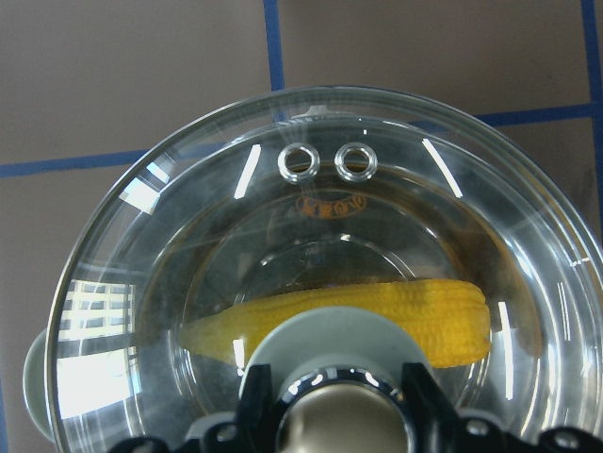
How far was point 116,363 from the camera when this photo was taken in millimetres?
212

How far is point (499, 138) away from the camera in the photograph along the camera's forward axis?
0.196m

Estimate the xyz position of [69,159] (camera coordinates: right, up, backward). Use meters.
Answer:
(-0.183, 0.050, -0.334)

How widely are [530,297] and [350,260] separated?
98 millimetres

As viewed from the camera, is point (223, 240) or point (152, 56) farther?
point (152, 56)

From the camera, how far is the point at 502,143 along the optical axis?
0.645 ft

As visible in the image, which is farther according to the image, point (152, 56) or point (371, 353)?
point (152, 56)

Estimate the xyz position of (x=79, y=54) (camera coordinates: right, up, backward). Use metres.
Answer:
(-0.175, 0.130, -0.334)

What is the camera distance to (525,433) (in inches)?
8.60

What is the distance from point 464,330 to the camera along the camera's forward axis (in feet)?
0.782

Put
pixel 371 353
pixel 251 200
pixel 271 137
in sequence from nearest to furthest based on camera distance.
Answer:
1. pixel 371 353
2. pixel 271 137
3. pixel 251 200

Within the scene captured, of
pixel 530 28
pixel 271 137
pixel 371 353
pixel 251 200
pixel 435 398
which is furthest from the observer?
pixel 530 28

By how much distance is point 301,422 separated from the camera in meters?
0.124

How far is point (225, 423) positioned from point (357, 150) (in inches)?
5.75

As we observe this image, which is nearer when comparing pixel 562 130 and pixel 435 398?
pixel 435 398

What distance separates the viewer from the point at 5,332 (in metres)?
0.335

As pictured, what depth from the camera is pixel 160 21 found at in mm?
333

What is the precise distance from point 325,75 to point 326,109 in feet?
0.452

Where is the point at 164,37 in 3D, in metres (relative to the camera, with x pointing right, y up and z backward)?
(-0.109, 0.143, -0.333)

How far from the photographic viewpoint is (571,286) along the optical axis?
199 mm

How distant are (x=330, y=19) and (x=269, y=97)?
16.8 centimetres

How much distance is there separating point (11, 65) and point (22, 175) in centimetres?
8.5

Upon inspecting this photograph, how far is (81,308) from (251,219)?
3.69 inches
